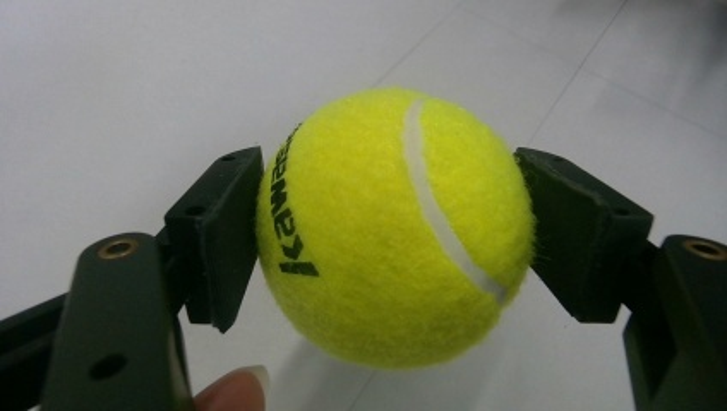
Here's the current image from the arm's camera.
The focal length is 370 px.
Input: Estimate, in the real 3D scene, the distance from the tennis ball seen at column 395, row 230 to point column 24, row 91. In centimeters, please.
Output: Approx. 24.0 cm
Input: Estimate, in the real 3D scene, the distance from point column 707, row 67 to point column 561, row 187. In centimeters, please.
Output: Approx. 26.4 cm
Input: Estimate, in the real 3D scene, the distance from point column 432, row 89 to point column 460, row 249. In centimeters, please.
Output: Approx. 17.3 cm
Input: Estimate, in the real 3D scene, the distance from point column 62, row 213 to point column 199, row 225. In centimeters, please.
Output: Approx. 14.4 cm
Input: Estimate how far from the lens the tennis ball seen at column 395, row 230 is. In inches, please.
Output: Approx. 2.8 in
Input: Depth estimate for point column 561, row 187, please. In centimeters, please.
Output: Approx. 8.8 cm
